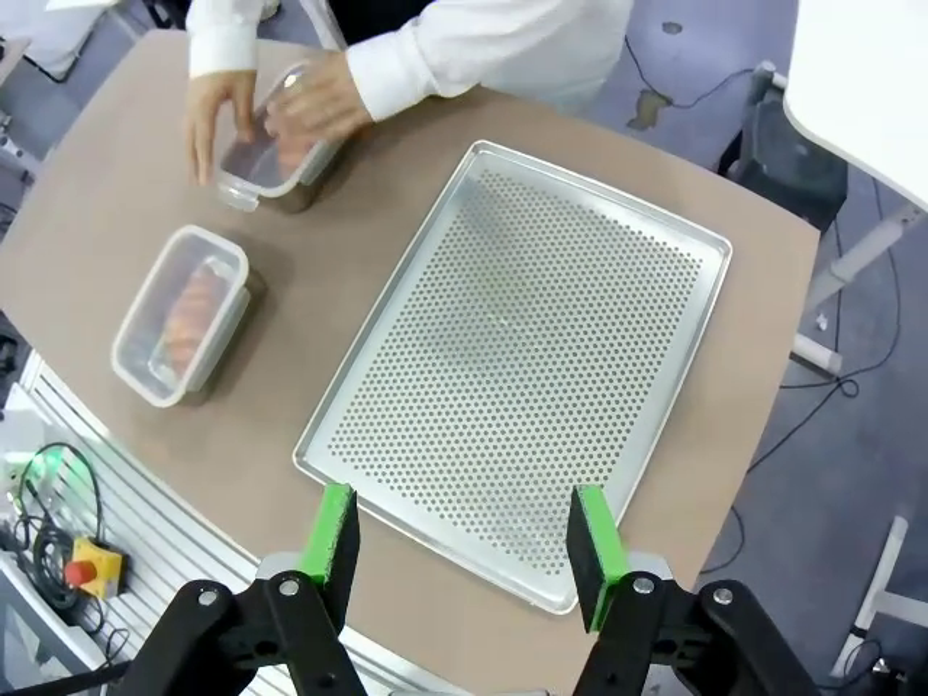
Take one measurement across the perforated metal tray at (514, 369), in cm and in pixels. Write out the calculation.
Actual size: about 31.0 cm
Edge pixels: (385, 289), (657, 437)
Size in the image = sqrt((657 - 385)^2 + (437 - 289)^2) = 310 px
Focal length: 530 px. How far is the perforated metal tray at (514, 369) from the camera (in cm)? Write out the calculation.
Distance = focal length * actual size / size in the image = 530 * 31.0 / 310 = 53.0 cm
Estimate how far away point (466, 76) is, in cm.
47.9
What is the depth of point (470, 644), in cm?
44.7
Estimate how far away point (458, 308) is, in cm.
52.6
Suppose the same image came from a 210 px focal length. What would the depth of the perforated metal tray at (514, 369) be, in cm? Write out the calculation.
Distance = focal length * actual size / size in the image = 210 * 31.0 / 310 = 21.0 cm
